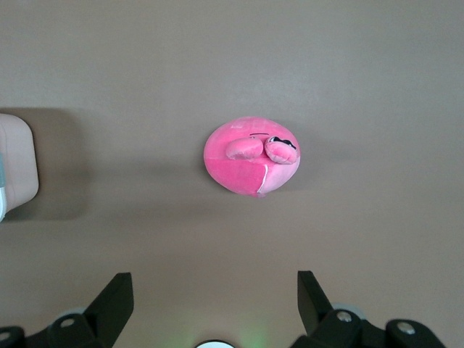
Q: What left/right and up/down correction puts the plush blob at (251, 152) dead ahead of the jaws? Use millimeters.
A: 42 mm to the right / 62 mm up
Q: how far till the fingertips are even with the plush blob at (251, 152)
Use millimeters.
A: Roughly 283 mm
